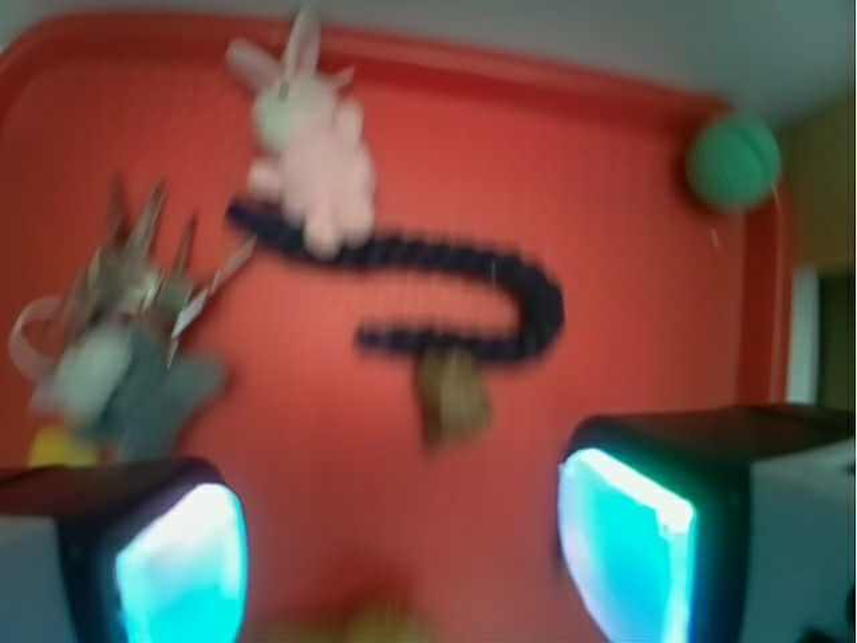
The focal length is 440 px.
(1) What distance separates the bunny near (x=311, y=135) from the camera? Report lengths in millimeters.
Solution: 169 millimeters
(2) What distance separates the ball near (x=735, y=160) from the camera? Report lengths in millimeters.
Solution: 181 millimeters
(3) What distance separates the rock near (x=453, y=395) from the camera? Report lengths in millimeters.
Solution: 166 millimeters
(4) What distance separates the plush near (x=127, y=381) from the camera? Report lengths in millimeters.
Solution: 157 millimeters
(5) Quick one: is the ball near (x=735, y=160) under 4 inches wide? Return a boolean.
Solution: True
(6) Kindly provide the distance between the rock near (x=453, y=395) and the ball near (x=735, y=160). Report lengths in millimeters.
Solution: 161 millimeters
